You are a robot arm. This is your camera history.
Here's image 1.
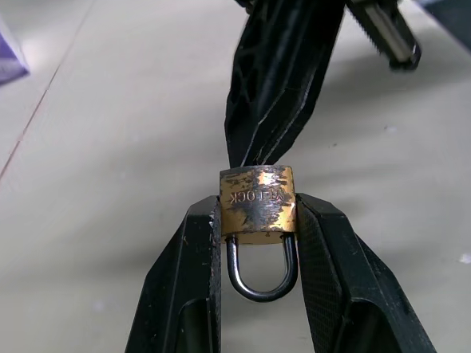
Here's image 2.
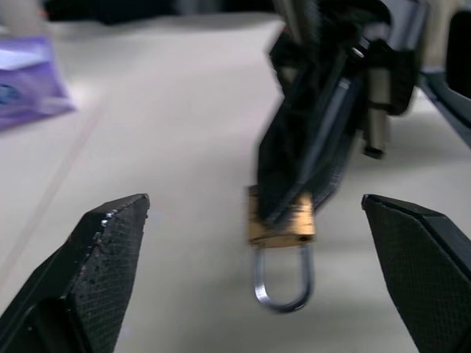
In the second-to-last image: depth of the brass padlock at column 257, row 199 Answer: The distance between the lens and the brass padlock at column 257, row 199 is 9.4 centimeters.
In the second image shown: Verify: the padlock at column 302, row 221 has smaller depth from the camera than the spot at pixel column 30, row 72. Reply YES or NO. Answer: YES
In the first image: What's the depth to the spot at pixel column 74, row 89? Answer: The depth of the spot at pixel column 74, row 89 is 29.5 centimeters.
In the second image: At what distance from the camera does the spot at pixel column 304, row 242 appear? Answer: The depth of the spot at pixel column 304, row 242 is 10.8 centimeters.
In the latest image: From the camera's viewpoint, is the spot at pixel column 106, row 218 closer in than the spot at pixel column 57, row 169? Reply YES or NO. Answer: YES
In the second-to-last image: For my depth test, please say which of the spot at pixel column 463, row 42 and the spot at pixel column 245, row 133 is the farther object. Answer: Out of the spot at pixel column 463, row 42 and the spot at pixel column 245, row 133, the one further from the camera is the spot at pixel column 463, row 42.
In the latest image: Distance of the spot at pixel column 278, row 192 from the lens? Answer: The estimated depth of the spot at pixel column 278, row 192 from the camera is 10.7 centimeters.
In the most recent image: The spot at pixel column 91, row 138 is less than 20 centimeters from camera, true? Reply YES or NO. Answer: NO
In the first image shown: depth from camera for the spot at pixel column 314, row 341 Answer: From where the picture was taken, the spot at pixel column 314, row 341 is about 7.5 centimeters away.
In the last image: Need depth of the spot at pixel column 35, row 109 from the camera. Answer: From where the picture was taken, the spot at pixel column 35, row 109 is about 34.3 centimeters away.
